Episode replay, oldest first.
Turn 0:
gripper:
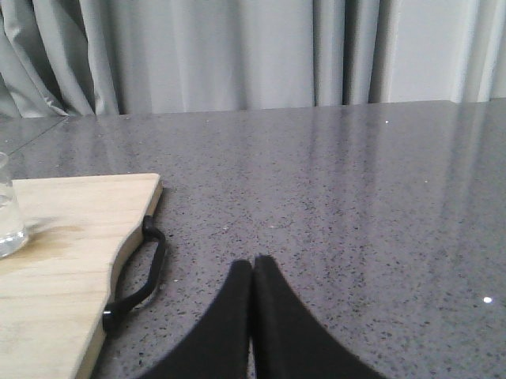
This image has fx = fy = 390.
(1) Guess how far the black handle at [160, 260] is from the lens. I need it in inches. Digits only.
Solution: 10.5
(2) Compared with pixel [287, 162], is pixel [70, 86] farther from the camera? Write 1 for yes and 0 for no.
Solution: 1
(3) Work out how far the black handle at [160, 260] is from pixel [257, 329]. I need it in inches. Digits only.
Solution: 7.4
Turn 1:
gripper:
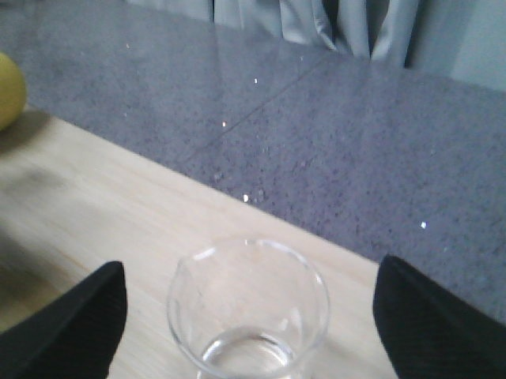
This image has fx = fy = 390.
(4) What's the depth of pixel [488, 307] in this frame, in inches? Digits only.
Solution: 8.1
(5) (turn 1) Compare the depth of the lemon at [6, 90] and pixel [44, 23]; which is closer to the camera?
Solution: lemon at [6, 90]
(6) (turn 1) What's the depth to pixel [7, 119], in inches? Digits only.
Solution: 11.1
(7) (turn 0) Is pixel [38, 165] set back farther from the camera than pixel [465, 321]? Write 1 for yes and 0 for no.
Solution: 1
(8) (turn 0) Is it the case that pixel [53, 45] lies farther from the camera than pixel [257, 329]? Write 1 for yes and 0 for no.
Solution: 1
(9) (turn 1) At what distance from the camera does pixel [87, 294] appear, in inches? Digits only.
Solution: 3.6
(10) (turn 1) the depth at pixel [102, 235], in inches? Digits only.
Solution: 8.6
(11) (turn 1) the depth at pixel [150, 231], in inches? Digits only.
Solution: 8.7
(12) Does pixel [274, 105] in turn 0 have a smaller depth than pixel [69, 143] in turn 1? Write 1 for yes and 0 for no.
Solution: 0
